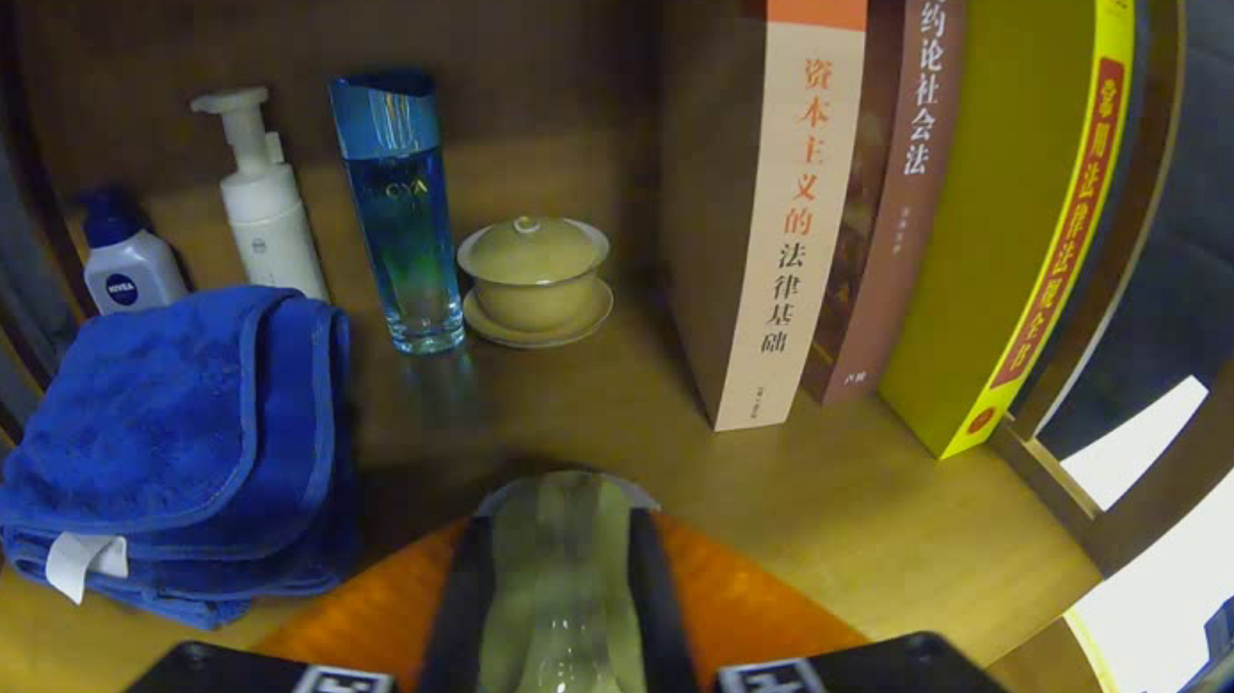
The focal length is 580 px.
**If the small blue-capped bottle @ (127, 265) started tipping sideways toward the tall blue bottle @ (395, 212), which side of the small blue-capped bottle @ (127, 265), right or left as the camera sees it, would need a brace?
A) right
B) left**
A

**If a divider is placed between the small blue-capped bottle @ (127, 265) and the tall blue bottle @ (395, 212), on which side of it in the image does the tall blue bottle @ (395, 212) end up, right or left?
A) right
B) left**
A

